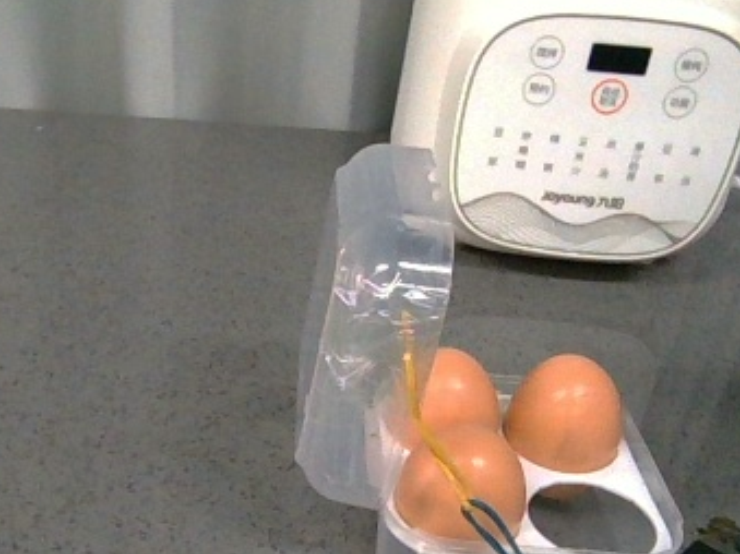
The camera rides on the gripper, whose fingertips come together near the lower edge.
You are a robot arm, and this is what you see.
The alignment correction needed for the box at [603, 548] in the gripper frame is 11cm right and 13cm down.
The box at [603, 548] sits 22cm from the gripper's fingertips.
